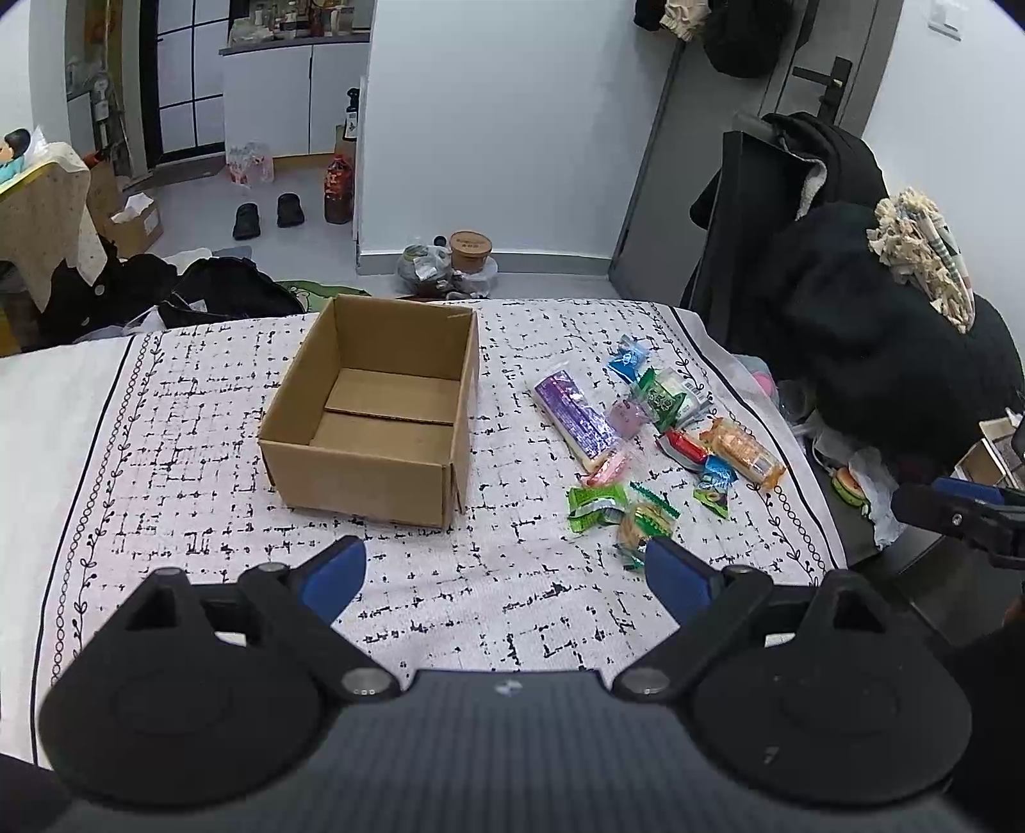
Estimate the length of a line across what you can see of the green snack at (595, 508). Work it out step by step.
Physical span ≈ 5.6 cm
Edge pixels: (569, 511), (627, 506)
Span in the image = sqrt((627 - 569)^2 + (511 - 506)^2) = 58 px
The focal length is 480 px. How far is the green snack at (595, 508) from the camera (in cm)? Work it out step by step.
Distance = focal length * physical span / span in the image = 480 * 5.6 / 58 = 46.3 cm
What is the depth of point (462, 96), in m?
1.154
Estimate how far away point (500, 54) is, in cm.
107.2
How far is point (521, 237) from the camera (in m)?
1.580
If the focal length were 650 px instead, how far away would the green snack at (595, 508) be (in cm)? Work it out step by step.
Distance = focal length * physical span / span in the image = 650 * 5.6 / 58 = 62.8 cm
